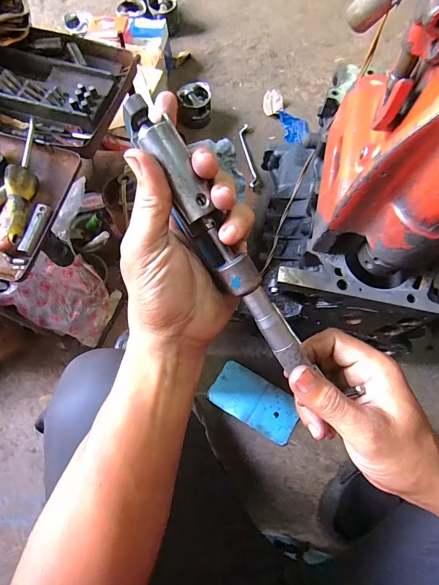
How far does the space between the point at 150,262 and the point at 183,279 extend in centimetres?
2.2

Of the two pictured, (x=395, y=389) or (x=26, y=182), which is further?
(x=26, y=182)

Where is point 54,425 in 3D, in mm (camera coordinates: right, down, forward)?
(-151, 122, 302)

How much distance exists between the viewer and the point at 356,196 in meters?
0.353

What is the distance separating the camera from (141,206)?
197 millimetres

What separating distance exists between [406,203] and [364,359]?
190mm

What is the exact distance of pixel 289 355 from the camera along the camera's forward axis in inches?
8.60

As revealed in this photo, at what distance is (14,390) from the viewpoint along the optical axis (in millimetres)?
718

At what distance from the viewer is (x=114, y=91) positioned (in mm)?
503

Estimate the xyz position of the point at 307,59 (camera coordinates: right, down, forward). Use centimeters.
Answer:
(28.6, -76.0, 107.8)

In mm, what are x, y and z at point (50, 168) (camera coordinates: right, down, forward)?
(-244, -179, 477)

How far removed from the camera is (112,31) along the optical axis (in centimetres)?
87.9

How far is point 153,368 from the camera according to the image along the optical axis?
0.720 feet

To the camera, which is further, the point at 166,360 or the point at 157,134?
the point at 166,360

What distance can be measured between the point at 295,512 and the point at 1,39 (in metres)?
0.961

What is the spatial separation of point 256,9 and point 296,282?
4.009ft

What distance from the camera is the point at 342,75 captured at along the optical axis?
0.603 m

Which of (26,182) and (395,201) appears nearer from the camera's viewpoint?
(395,201)

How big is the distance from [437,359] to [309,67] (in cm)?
95.8

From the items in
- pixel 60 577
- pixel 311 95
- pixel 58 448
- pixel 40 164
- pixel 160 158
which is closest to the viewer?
pixel 160 158

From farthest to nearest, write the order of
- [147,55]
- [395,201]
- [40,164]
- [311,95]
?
[311,95], [147,55], [40,164], [395,201]

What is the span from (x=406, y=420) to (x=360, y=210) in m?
0.236

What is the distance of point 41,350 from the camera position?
2.431ft
